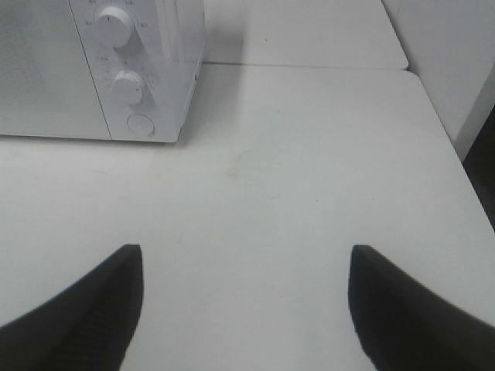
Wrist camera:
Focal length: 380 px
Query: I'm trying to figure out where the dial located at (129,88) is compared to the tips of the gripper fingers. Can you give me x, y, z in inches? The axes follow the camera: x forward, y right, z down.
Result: (13.6, -5.6, -5.1)
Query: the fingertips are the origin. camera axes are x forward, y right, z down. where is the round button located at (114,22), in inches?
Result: (11.3, -5.5, -7.3)
